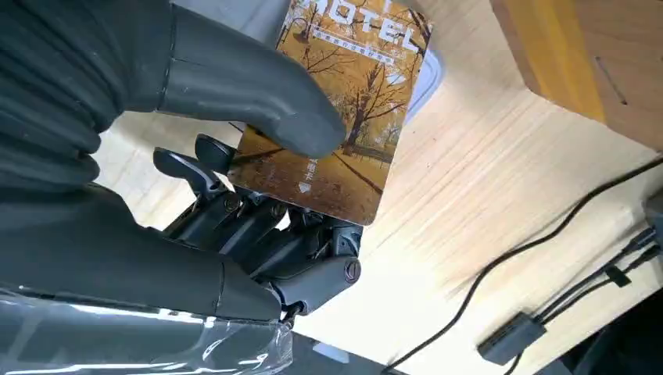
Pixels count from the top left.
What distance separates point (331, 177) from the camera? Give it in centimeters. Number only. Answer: 12
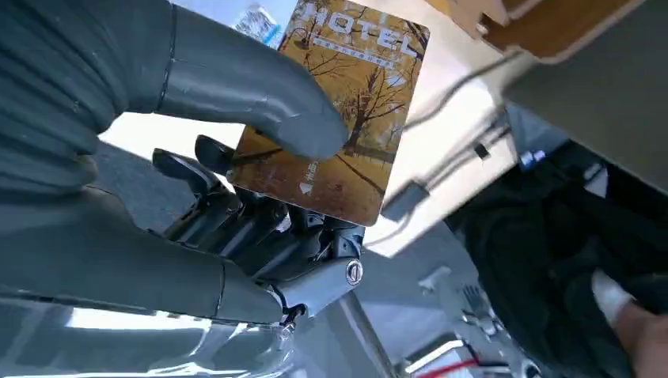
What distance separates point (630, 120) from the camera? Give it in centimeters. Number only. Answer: 30
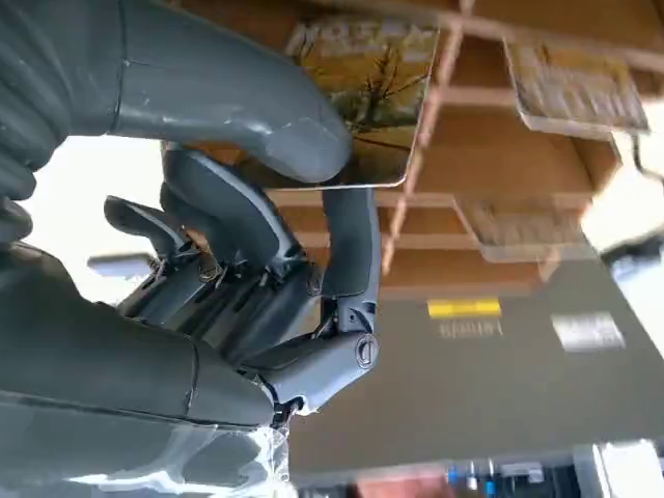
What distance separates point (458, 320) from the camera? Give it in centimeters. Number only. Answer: 43
